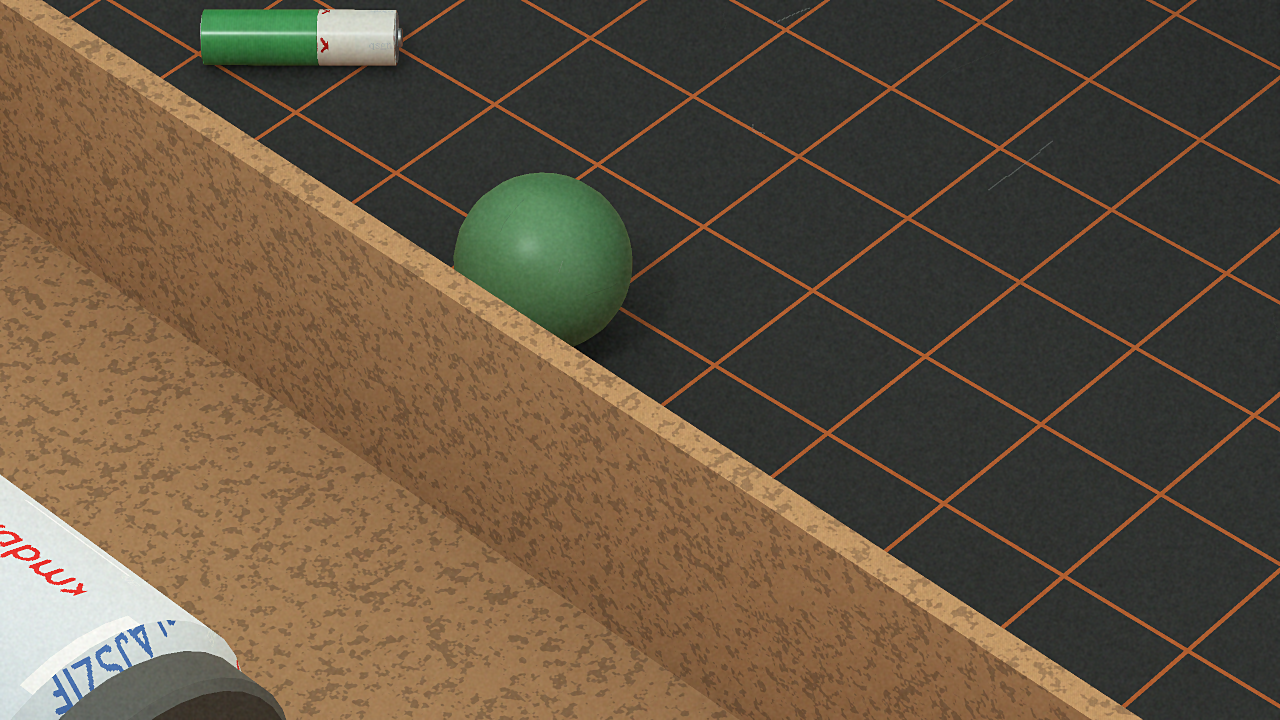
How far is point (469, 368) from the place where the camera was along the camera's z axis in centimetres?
111.4

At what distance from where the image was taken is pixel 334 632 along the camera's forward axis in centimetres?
112.9

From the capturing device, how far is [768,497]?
3.463 ft

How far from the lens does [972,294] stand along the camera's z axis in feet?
3.982

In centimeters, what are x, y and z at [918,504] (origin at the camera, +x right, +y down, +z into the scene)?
(6.5, 3.4, 116.0)

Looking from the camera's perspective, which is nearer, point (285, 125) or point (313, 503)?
point (313, 503)

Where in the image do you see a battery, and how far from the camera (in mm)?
[300, 37], 1273 mm

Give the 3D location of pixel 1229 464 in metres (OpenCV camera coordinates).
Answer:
(0.138, 0.024, 1.168)

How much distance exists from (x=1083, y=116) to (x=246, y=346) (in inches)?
8.98

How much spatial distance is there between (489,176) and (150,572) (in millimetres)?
160

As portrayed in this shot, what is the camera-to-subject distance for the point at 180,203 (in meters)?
1.171

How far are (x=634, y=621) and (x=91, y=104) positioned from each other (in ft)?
0.607

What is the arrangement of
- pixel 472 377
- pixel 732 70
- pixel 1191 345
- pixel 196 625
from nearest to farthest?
1. pixel 196 625
2. pixel 472 377
3. pixel 1191 345
4. pixel 732 70

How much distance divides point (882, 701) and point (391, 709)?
0.389ft

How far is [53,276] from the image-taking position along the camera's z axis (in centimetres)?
122.0

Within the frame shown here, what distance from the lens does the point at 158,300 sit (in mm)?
1203

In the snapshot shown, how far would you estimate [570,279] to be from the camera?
3.848ft

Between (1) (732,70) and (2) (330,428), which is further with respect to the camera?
(1) (732,70)
